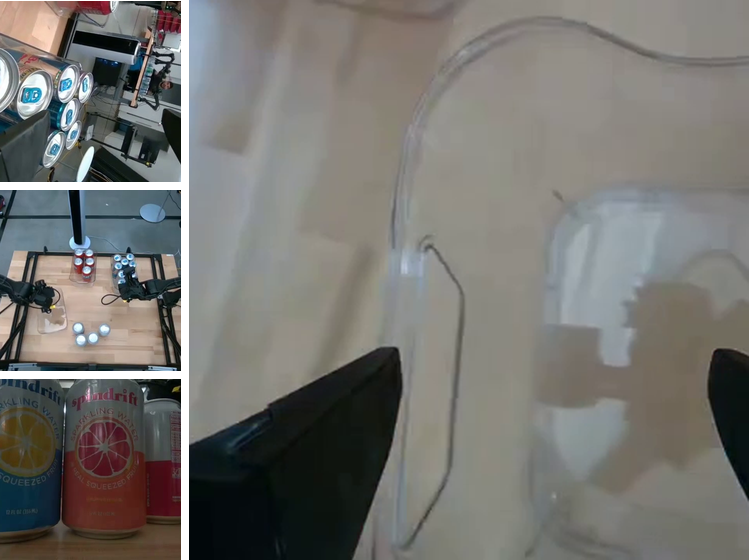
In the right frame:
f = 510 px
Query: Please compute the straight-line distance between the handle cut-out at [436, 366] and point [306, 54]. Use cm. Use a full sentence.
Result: A straight line from the handle cut-out at [436, 366] to point [306, 54] would be 17.2 centimeters long.
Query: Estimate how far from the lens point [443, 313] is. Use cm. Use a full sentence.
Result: In this image, the depth of point [443, 313] is roughly 22.6 centimeters.
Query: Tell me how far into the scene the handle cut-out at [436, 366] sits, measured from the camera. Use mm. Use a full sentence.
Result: Looking through the camera, the handle cut-out at [436, 366] is about 225 millimeters away.
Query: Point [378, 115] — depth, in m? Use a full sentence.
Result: Point [378, 115] has a depth from the camera of 0.244 meters.
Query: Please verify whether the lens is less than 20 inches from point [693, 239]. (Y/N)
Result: Y
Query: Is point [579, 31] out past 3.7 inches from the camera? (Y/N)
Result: Y
